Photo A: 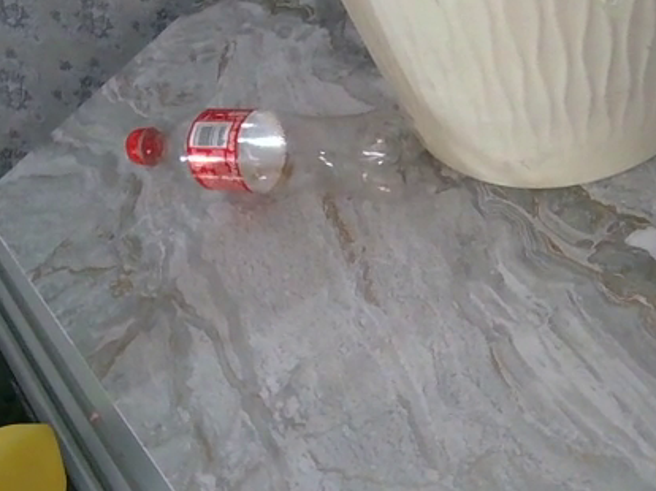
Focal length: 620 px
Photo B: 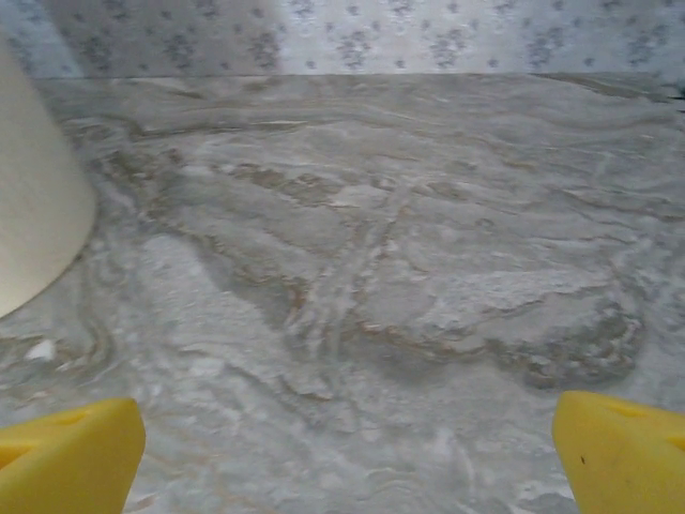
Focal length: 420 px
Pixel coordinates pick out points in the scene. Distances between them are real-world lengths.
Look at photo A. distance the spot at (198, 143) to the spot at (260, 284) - 110 mm
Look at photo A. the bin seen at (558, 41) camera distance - 272 mm
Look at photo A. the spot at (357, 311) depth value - 396 mm
